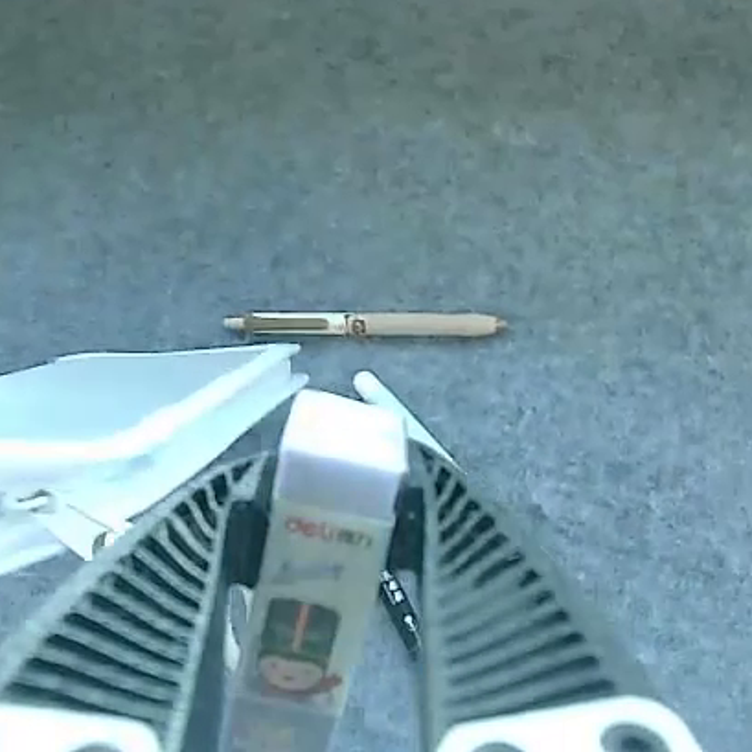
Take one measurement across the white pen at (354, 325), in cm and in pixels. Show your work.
True size: about 14.4 cm
Edge pixels: (225, 325), (506, 325)
Size in the image = 506 - 225 = 281 px
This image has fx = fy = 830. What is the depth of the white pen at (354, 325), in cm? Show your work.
Depth = focal length * true size / size in the image = 830 * 14.4 / 281 = 42.5 cm
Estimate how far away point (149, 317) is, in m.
0.45
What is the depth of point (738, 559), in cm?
32.7
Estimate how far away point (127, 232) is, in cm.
47.4
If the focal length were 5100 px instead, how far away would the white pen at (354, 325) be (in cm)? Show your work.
Depth = focal length * true size / size in the image = 5100 * 14.4 / 281 = 261.4 cm
